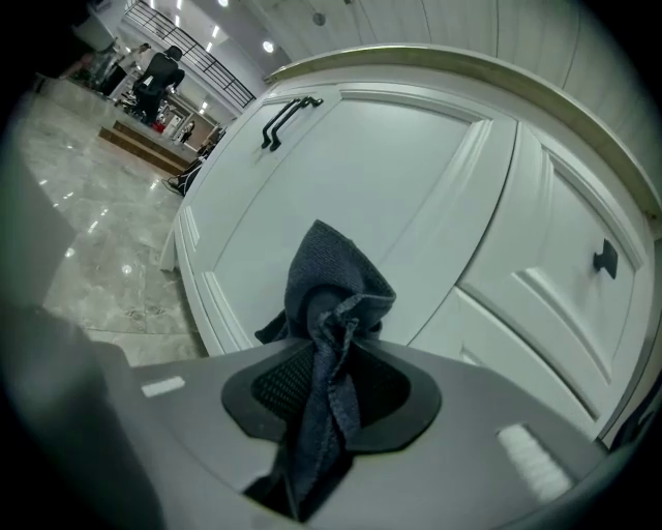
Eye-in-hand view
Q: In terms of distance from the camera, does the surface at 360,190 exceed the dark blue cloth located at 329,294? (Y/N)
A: Y
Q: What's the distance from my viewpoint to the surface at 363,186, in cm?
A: Approximately 13.1 centimetres.
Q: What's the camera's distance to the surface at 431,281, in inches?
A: The depth is 3.7 inches.
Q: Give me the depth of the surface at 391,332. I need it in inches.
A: Roughly 3.9 inches.
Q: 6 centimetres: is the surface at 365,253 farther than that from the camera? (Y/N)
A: Y
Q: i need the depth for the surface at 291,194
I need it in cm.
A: 16.3 centimetres, roughly.
